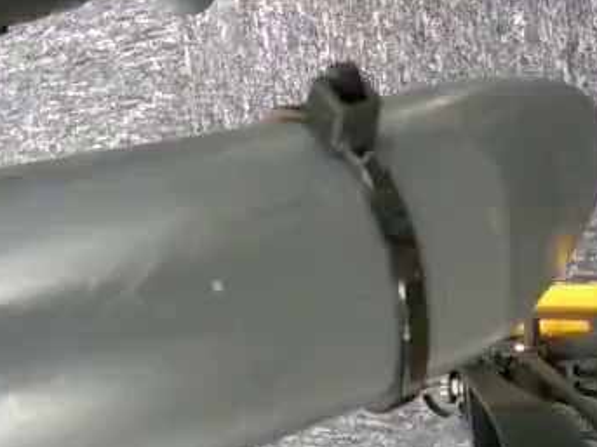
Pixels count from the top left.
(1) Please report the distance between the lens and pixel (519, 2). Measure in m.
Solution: approx. 0.572m
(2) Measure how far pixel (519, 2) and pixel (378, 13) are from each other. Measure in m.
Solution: approx. 0.120m
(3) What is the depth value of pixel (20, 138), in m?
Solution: approx. 0.877m
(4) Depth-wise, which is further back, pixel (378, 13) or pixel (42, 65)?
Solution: pixel (42, 65)
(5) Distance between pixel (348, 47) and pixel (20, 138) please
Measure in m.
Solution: approx. 0.439m
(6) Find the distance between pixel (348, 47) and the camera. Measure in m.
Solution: approx. 0.644m
